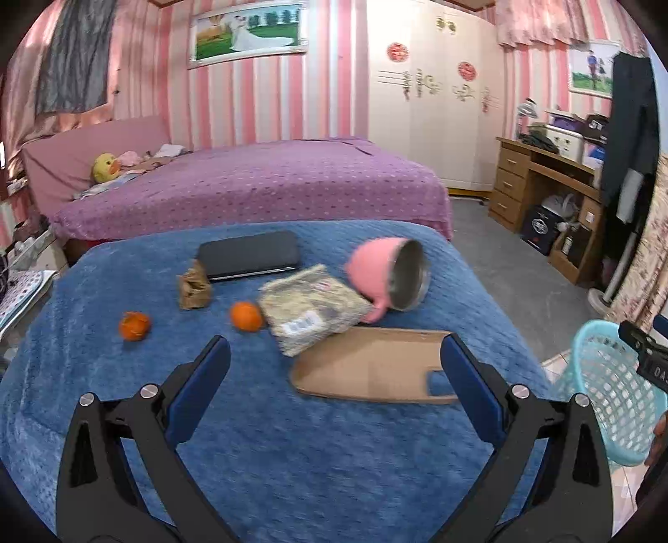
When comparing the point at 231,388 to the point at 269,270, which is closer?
the point at 231,388

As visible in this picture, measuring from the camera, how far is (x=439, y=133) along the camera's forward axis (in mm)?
2093

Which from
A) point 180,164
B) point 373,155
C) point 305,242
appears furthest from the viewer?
point 180,164

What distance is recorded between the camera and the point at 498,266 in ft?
4.25

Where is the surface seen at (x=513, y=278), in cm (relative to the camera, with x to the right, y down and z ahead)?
(100.3, 6.9, 119.1)

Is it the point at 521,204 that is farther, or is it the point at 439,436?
the point at 521,204

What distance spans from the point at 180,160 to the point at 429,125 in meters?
2.22

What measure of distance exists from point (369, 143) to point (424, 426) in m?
1.99

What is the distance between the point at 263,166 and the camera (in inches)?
42.74

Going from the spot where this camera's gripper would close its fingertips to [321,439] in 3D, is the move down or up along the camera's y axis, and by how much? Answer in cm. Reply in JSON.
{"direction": "down", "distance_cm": 9.1}

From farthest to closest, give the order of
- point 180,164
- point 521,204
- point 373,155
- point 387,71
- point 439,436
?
1. point 387,71
2. point 521,204
3. point 180,164
4. point 373,155
5. point 439,436

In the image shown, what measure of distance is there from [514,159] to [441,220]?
1.31m

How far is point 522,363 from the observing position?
7.77 inches

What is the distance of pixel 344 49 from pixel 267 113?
111.9 cm

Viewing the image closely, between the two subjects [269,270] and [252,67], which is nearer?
[269,270]

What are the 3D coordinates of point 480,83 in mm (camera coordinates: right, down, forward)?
(1492, -1857, 1806)

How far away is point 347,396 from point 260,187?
2.830 ft

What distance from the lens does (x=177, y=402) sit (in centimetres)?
5.9

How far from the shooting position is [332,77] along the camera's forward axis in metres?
2.22

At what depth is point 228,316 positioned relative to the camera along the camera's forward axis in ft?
0.87

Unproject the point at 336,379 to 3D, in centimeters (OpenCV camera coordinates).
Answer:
(0.2, 9.5, 20.2)

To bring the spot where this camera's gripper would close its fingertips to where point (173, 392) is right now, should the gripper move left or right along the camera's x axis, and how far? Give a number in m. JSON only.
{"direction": "left", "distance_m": 0.050}

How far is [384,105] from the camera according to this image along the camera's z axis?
1.93m

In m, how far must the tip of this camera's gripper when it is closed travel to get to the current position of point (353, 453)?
0.10

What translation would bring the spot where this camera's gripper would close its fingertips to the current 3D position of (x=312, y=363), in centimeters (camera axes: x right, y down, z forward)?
(-1.8, 5.1, 8.5)

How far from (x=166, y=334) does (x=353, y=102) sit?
9.463 feet

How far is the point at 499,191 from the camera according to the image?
1.83m
